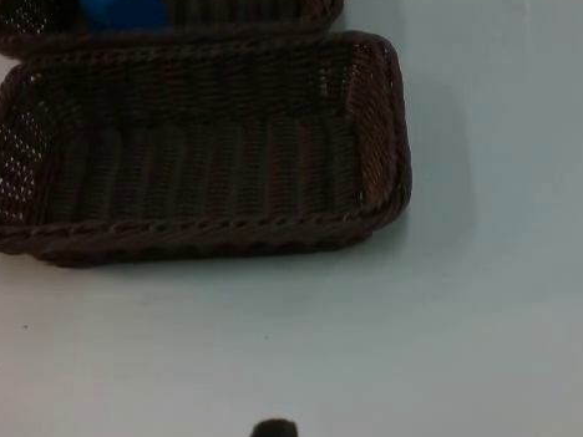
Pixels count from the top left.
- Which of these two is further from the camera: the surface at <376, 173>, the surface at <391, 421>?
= surface at <376, 173>
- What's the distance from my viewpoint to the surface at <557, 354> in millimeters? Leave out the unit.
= 432
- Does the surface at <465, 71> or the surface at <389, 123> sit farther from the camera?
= surface at <465, 71>
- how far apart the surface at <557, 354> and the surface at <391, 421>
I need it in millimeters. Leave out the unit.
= 106
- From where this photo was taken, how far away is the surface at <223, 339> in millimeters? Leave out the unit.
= 471
